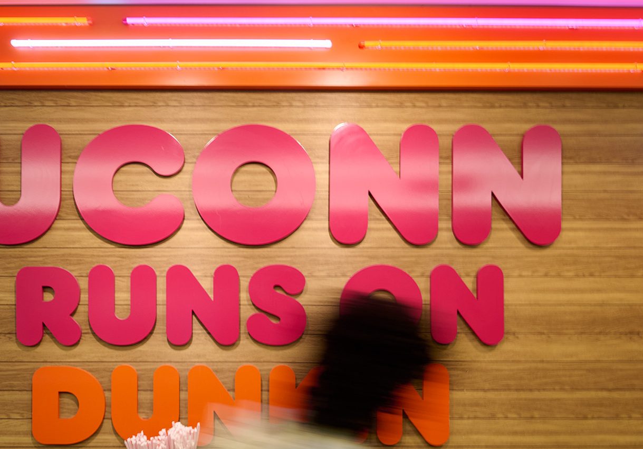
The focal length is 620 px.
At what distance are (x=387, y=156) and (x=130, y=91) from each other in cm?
126

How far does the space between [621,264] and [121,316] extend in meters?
2.38

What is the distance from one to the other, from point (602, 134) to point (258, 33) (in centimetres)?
170

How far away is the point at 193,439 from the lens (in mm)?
2499

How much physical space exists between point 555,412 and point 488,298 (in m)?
0.63

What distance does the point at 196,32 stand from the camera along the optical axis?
3.00m

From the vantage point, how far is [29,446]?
2678 millimetres

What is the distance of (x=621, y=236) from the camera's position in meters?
3.13

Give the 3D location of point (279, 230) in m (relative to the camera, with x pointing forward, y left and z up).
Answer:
(2.92, 0.21, -0.04)

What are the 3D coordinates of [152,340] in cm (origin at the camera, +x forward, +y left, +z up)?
(282, 80, -55)

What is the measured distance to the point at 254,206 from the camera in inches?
116

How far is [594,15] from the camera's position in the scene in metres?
3.25

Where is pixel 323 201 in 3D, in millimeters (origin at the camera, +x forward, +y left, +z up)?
(2997, 3, 98)

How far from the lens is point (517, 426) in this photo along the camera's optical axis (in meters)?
2.94

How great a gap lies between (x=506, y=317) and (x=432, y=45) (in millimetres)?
1325

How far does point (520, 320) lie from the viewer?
3019mm

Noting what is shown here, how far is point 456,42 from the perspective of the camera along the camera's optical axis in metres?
3.12

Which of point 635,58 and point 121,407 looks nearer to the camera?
point 121,407

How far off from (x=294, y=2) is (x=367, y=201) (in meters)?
1.02
